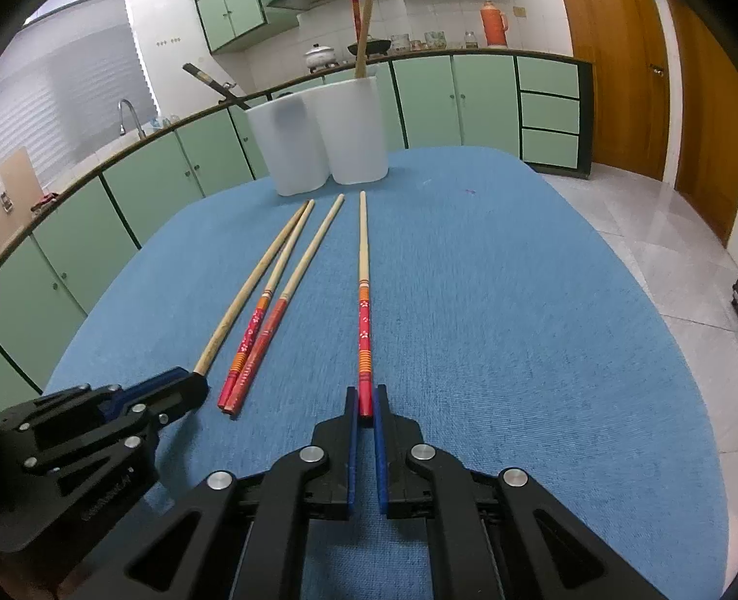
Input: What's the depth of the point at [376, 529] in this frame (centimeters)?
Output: 8.2 cm.
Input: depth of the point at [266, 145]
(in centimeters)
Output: 29.9 cm.
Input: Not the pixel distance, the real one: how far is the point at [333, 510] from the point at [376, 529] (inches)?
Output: 1.5 in.
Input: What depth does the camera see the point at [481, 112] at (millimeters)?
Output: 1425 mm.
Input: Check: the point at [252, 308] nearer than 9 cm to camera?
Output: No.
